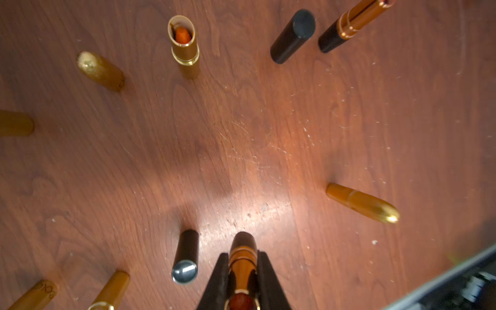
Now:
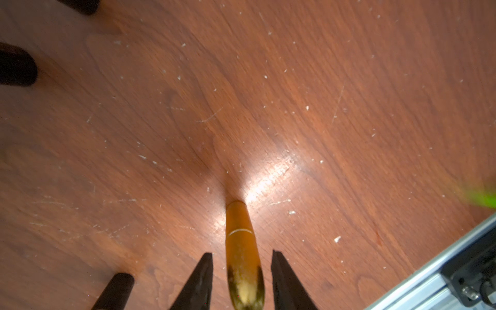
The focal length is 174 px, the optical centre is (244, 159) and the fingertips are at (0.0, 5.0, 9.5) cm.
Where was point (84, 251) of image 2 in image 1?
[235, 170]
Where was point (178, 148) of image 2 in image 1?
[323, 134]
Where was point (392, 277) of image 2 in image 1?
[393, 292]
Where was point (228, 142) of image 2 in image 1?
[347, 145]
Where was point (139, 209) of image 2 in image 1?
[284, 159]
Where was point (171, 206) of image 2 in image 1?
[301, 168]
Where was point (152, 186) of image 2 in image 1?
[299, 149]
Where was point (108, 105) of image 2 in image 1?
[306, 93]
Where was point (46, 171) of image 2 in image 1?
[252, 108]
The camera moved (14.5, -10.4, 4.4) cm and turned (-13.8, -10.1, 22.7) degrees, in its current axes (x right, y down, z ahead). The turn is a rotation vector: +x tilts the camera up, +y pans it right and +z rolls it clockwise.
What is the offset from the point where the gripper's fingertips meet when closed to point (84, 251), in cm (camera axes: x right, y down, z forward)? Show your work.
Same point in image 1: (235, 170)
Lens distortion: small
With the camera's turn undone = (235, 170) rotated by (13.8, 10.1, -22.7) degrees = (262, 125)
Parallax in x = 262 - 84 = 178 px
Pixels from centre = 262 - 244 = 18 px
Depth = (focal length * move right - pixels from centre * move ahead) / parallax = (174 * 14.5 - 18 * 4.4) / 178 = (2523 - 79.2) / 178 = 2443.8 / 178 = 13.7 cm
Right of the camera: about -12.7 cm
Down from the camera: about 6.8 cm
From the fingertips = (right, down, depth) - fingertips = (-12.7, 6.8, 13.7) - (0.0, 5.0, 9.5) = (-12.7, 1.8, 4.2) cm
Would closing now pinch that exact spot? no
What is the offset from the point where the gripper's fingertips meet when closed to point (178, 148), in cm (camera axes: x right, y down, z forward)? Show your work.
Same point in image 1: (323, 134)
Lens distortion: small
With the camera's turn undone = (323, 134) rotated by (13.8, 10.1, -22.7) degrees = (344, 42)
Parallax in x = 344 - 178 = 166 px
Pixels from centre = 344 - 244 = 100 px
Depth = (focal length * move right - pixels from centre * move ahead) / parallax = (174 * 14.5 - 100 * 4.4) / 166 = (2523 - 440) / 166 = 2083 / 166 = 12.5 cm
Right of the camera = (x - centre x) * depth / focal length = (178 - 244) * 12.5 / 174 = -4.7 cm
Down from the camera = (y - centre y) * depth / focal length = (148 - 159) * 12.5 / 174 = -0.8 cm
From the fingertips = (right, down, depth) - fingertips = (-4.7, -0.8, 12.5) - (0.0, 5.0, 9.5) = (-4.7, -5.8, 3.0) cm
Would closing now pinch that exact spot? no
